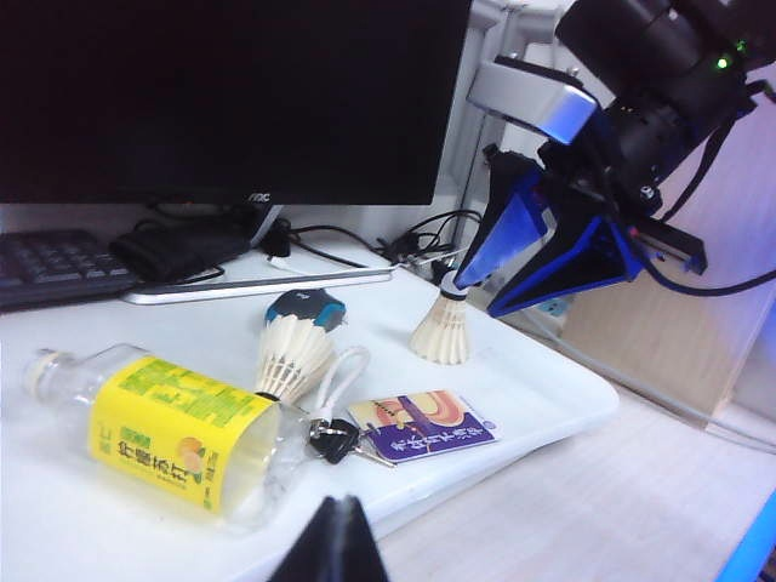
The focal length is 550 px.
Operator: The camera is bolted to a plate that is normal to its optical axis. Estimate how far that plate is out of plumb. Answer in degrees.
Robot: Approximately 21 degrees.
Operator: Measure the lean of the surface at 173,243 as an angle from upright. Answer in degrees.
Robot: Approximately 74 degrees.
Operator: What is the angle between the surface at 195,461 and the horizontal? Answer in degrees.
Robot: Approximately 80 degrees.
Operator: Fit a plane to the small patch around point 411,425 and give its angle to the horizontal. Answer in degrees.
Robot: Approximately 1 degree.
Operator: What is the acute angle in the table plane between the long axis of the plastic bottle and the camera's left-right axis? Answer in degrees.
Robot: Approximately 16 degrees.
